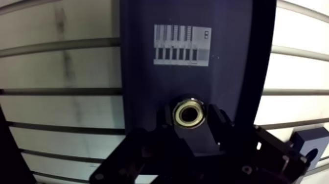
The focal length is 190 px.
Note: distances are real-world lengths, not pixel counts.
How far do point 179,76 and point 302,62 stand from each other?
151 mm

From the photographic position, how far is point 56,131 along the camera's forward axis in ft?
0.681

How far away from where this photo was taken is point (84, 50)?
16.6 centimetres

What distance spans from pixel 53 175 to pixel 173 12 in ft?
0.938

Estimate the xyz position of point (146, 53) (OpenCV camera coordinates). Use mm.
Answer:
(-9, -35, 162)

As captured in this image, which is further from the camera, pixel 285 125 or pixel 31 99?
pixel 285 125

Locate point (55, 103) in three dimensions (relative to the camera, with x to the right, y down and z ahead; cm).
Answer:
(-11.5, 1.1, 19.0)

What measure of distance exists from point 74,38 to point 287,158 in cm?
19.7

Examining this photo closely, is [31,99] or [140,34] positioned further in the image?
[31,99]

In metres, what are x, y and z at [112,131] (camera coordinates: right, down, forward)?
(-0.052, 0.042, 0.209)

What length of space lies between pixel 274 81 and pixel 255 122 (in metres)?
0.055

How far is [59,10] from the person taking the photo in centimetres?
14.7

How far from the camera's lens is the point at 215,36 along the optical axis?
15.6 cm

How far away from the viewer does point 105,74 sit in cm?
17.6

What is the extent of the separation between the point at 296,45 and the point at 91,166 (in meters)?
0.297

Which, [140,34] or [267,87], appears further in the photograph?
[267,87]

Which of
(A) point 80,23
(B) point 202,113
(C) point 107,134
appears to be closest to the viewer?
(A) point 80,23

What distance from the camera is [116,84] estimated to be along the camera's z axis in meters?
0.181

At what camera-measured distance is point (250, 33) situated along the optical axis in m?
0.154

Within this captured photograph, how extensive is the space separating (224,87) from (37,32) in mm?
197

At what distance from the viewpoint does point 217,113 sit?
0.153 metres

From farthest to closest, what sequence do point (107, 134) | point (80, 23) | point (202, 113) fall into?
point (107, 134), point (202, 113), point (80, 23)

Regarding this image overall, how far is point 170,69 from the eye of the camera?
0.555 ft
